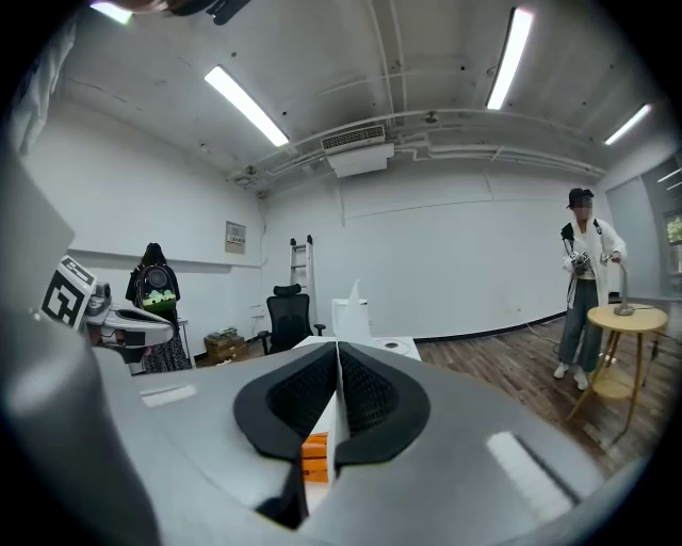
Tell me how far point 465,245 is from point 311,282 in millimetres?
2373

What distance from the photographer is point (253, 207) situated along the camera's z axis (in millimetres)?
2774

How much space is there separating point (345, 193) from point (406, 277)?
1.655m

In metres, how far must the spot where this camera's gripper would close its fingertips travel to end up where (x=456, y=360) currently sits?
2.087

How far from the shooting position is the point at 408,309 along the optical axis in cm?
216.9

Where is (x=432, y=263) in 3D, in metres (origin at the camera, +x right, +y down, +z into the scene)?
(1.264, -0.067, 2.082)

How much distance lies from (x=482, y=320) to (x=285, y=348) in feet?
8.510

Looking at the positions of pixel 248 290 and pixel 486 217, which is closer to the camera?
pixel 486 217

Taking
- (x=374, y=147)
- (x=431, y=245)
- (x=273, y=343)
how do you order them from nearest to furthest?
(x=273, y=343) → (x=374, y=147) → (x=431, y=245)

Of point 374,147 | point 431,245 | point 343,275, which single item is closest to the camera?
point 374,147

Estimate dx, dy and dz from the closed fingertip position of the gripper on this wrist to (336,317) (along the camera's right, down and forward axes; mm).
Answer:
(-18, 170, 614)

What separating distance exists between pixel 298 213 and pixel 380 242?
61.44 inches

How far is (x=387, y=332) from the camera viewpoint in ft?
7.409

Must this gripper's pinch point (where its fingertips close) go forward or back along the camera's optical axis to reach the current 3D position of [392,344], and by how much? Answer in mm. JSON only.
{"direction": "forward", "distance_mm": 581}

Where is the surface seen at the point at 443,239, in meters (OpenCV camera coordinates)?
(1.440, -0.414, 2.036)

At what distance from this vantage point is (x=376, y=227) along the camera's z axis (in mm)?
2358

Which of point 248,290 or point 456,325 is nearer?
point 456,325

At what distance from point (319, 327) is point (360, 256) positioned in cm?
130.6

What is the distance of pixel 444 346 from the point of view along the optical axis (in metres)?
1.844

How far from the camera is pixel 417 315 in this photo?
2.127 meters

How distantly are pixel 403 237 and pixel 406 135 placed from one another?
142.7 cm

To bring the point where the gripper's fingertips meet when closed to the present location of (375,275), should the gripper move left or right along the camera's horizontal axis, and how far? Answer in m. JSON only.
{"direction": "right", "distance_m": 0.506}

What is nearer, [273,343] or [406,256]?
[273,343]

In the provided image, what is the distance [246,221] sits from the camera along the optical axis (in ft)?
8.646

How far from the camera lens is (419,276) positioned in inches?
84.00

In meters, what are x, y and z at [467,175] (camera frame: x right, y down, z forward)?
(1.940, -1.443, 1.911)

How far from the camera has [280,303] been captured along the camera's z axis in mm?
1761
